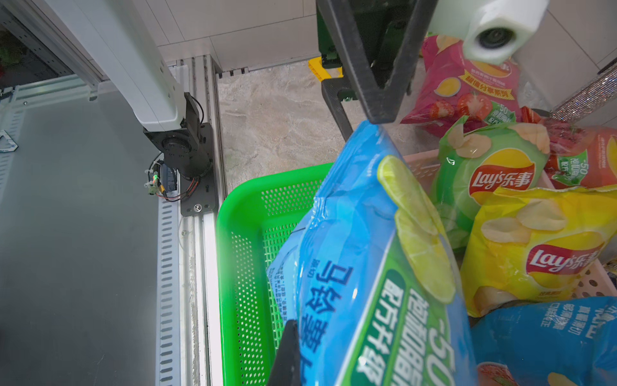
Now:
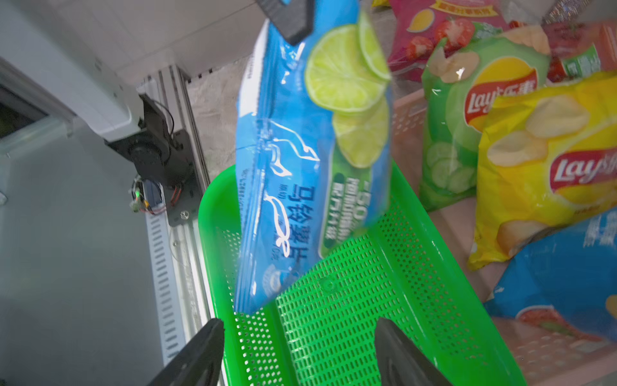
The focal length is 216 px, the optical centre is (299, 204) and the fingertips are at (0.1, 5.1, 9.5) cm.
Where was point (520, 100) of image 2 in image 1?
[517, 194]
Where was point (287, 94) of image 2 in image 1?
[353, 179]
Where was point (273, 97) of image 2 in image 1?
[338, 182]
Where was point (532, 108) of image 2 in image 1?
[526, 203]
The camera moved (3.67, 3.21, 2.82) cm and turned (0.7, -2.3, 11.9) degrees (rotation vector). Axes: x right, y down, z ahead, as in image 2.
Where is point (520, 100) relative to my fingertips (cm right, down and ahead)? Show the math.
In image 1: (517, 194)
Lens distortion: small, but non-square pixels can throw off triangulation
Estimated depth ≈ 19.9 cm
Right of the camera ≈ 20.4 cm
Down from the camera ≈ -9.0 cm
From the fingertips = (right, down, depth) - fingertips = (20.4, -9.0, 19.9) - (0.1, 5.1, 9.5) = (20.3, -14.1, 10.4) cm
Between the fingers? no
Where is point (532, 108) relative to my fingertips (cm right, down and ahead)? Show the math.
In image 1: (526, 203)
Lens distortion: small, but non-square pixels can throw off triangulation
Estimated depth ≈ 19.6 cm
Right of the camera ≈ 21.2 cm
Down from the camera ≈ -8.2 cm
From the fingertips = (right, down, depth) - fingertips = (21.2, -8.2, 19.6) - (0.1, 5.1, 9.5) = (21.1, -13.3, 10.1) cm
Between the fingers? no
